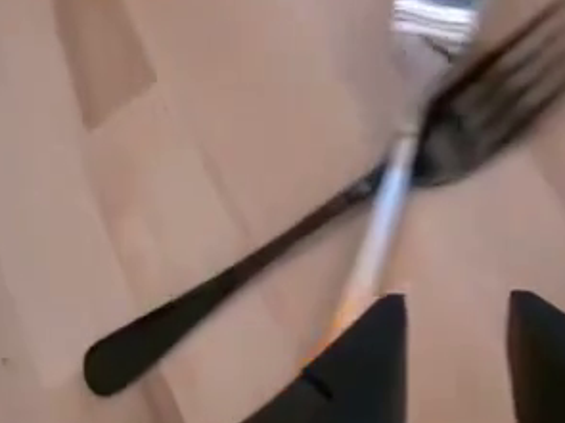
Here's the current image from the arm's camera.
1. Tell me how far into the scene the spot at pixel (119, 117) sits, measured from the camera.
[1] 468 millimeters [2] 220 millimeters
[2]
2. Is the gap between the camera and the spot at pixel (282, 374) smaller than 70 millimeters?
[1] No [2] Yes
[1]
3. depth of the spot at pixel (284, 201)
[1] 281 millimeters [2] 186 millimeters
[2]
4. How distant is the spot at pixel (119, 117) from the spot at pixel (207, 312)?
[1] 74 millimeters [2] 37 millimeters [3] 52 millimeters
[1]
5. What depth would a depth sensor at the camera report for the spot at pixel (71, 238)?
[1] 370 millimeters [2] 223 millimeters
[2]
6. In this photo, does the spot at pixel (213, 44) lie less than 500 millimeters from the point the shot was taken from?
[1] No [2] Yes
[2]
7. How far away does the spot at pixel (282, 284) sit from the point where this was shot?
[1] 373 millimeters [2] 182 millimeters
[2]
8. What is the distance between the spot at pixel (282, 374) and the spot at pixel (213, 44), measured point to point?
[1] 50 millimeters [2] 105 millimeters
[2]
